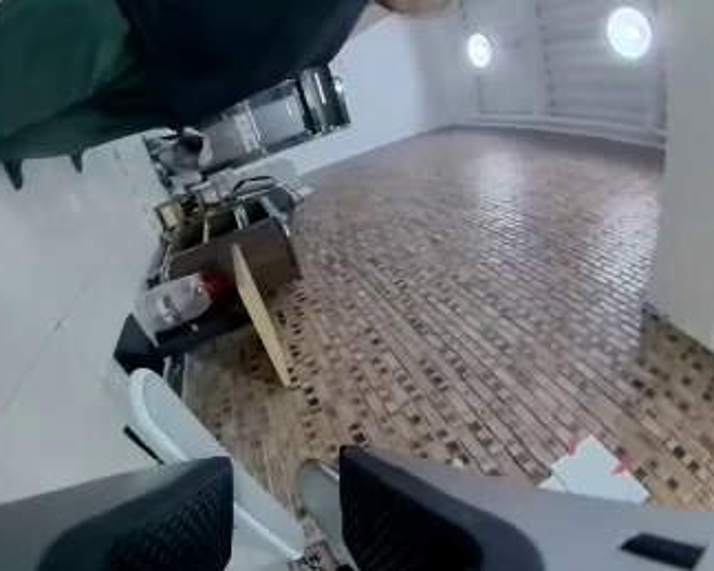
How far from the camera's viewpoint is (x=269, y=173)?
518.7 cm

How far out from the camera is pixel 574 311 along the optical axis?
1.616 meters

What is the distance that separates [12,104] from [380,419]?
153.2 centimetres

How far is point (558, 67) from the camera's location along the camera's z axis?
4472 millimetres

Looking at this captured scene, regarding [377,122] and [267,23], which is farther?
[377,122]

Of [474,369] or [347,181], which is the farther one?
[347,181]

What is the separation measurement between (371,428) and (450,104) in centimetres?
654.1

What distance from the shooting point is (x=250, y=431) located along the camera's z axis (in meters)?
1.413

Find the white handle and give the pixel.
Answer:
[170, 424]

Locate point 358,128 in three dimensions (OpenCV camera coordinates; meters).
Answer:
(0.086, -2.825, 5.756)

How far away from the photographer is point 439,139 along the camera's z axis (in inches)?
225.28

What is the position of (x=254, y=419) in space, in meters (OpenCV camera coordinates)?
(-0.475, 0.651, 1.469)

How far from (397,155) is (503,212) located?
3.128 metres

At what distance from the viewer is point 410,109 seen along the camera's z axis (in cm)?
593.3

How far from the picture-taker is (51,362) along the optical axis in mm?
813

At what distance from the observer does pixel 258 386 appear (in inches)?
65.35

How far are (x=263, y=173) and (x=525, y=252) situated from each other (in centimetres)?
434.7

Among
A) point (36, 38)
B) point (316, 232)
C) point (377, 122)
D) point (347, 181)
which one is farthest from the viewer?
point (377, 122)
